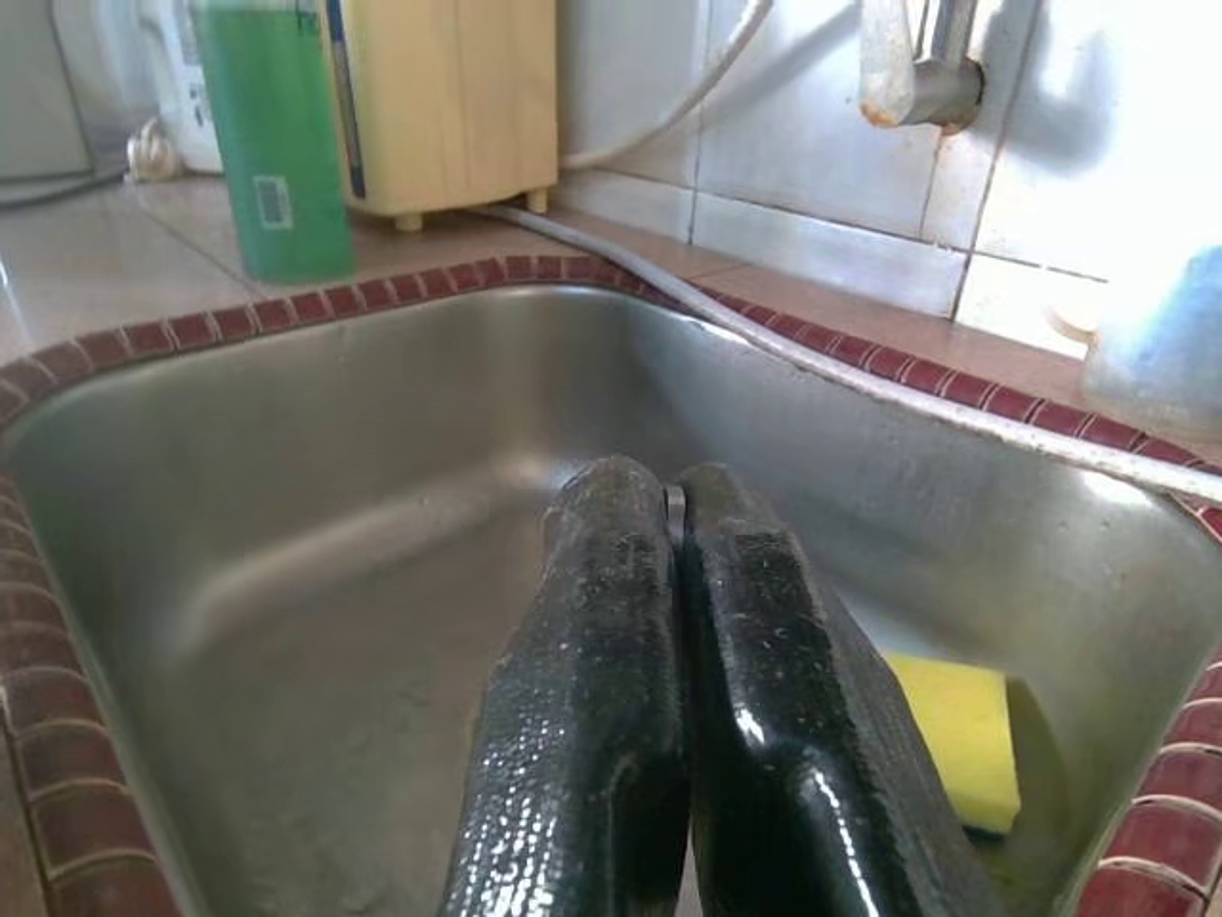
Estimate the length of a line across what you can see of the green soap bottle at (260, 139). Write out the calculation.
True size ≈ 5.6 cm
Edge pixels: (221, 145), (332, 129)
Size in the image = √((332 − 221)² + (145 − 129)²) = 112 px
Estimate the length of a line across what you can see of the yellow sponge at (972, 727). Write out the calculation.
True size ≈ 7.1 cm
Edge pixels: (942, 661), (1013, 817)
Size in the image = √((1013 − 942)² + (817 − 661)²) = 171 px
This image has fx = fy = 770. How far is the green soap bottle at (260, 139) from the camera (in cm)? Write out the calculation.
Depth = focal length × true size ÷ size in the image = 770 × 5.6 ÷ 112 = 38.5 cm
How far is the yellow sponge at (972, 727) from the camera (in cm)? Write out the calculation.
Depth = focal length × true size ÷ size in the image = 770 × 7.1 ÷ 171 = 32.0 cm
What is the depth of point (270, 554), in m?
0.424
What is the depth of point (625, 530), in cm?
7.4
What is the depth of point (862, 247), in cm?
43.2
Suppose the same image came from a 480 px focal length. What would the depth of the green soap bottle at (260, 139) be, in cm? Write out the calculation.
Depth = focal length × true size ÷ size in the image = 480 × 5.6 ÷ 112 = 24.0 cm
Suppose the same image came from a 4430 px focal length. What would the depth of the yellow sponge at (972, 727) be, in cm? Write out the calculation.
Depth = focal length × true size ÷ size in the image = 4430 × 7.1 ÷ 171 = 183.9 cm
